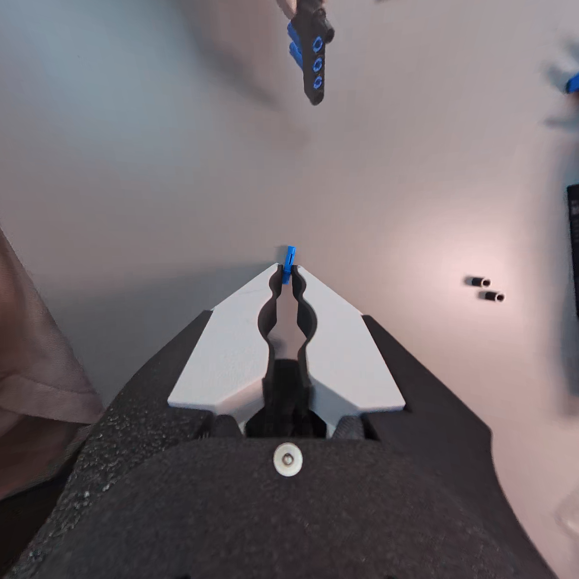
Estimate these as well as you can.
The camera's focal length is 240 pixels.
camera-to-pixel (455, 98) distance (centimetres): 14.9
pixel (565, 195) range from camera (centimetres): 16.7
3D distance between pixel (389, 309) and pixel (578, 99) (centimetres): 18.1
